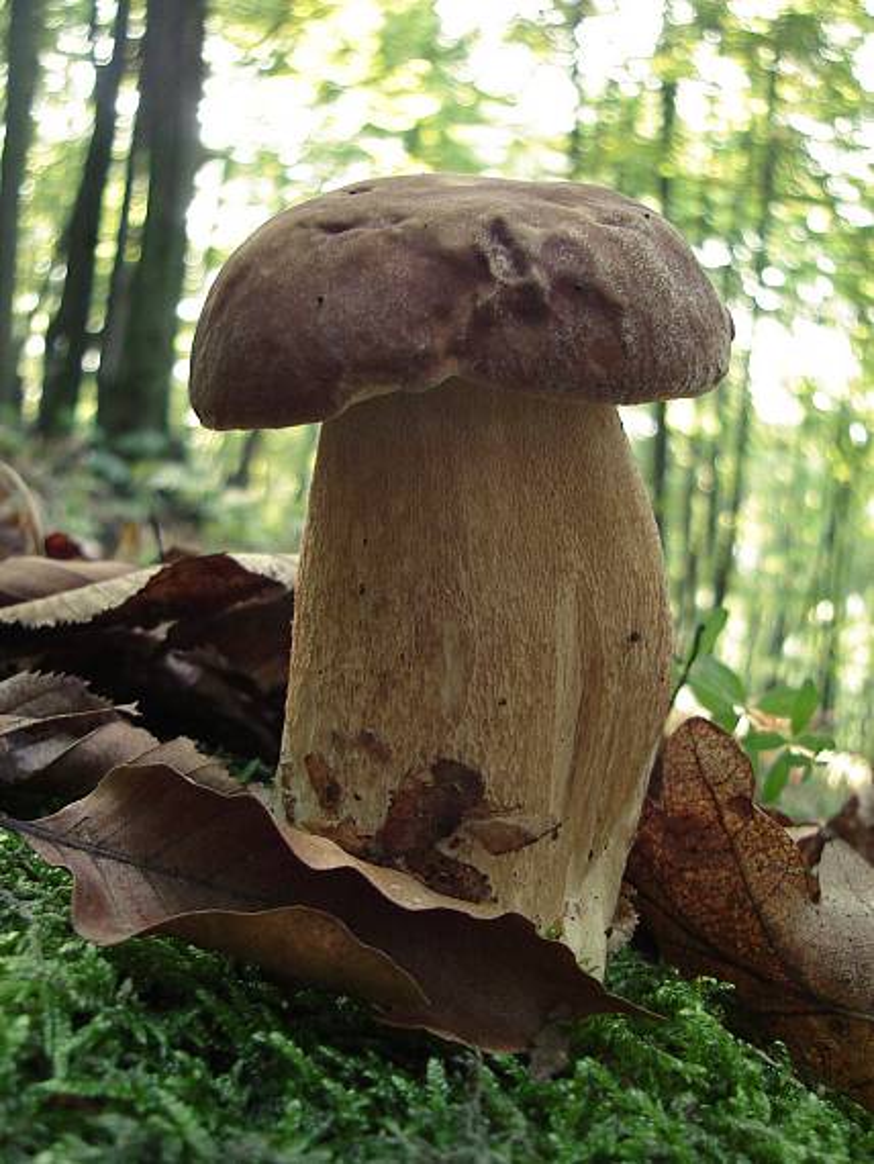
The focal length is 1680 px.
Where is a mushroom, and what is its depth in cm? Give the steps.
Pixel: (468, 517)
Opposite edges: (444, 174), (499, 903)
Apparent span = √((499 − 444)² + (903 − 174)²) = 731 px
Physical span ≈ 14.1 cm
Depth = focal length × physical span ÷ apparent span = 1680 × 14.1 ÷ 731 = 32.4 cm
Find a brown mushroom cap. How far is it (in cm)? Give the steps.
Pixel: (454, 301)
Opposite edges: (201, 317), (711, 288)
Apparent span = √((711 − 201)² + (317 − 288)²) = 511 px
Physical span ≈ 9.1 cm
Depth = focal length × physical span ÷ apparent span = 1680 × 9.1 ÷ 511 = 29.9 cm
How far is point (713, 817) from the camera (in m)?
0.332
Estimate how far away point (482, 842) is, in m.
0.321
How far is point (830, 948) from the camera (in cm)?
32.0
